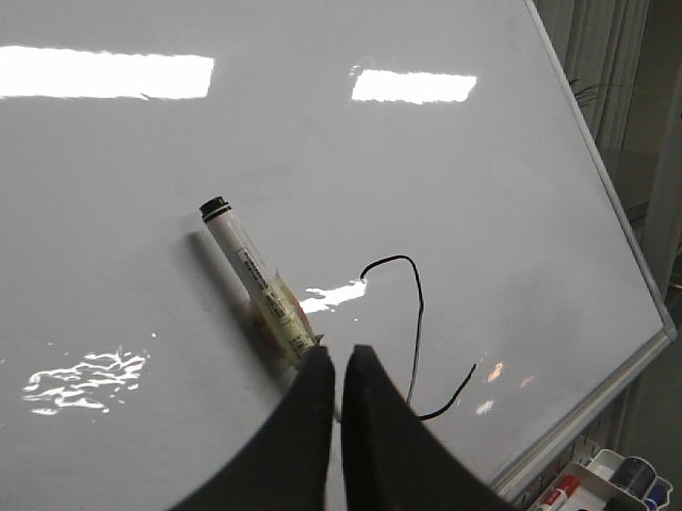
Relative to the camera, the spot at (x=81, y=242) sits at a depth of 9 in.
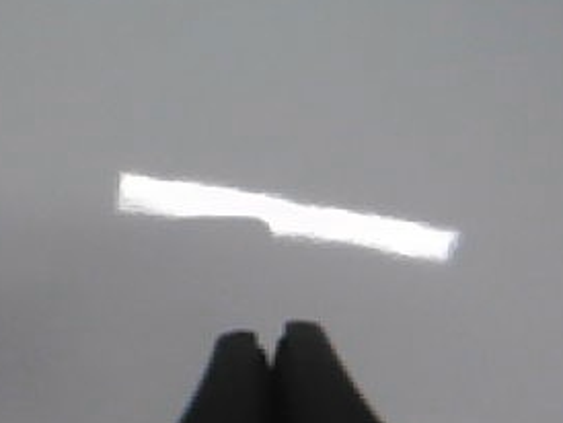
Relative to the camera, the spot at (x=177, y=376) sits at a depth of 8 in.
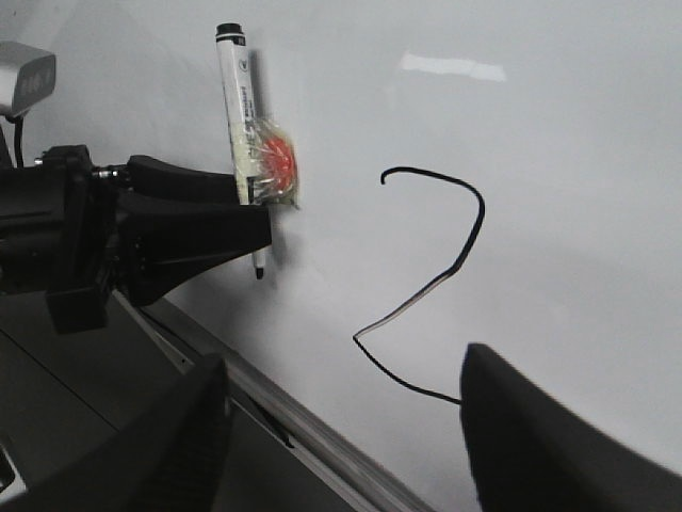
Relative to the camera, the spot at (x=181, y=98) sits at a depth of 14 in.
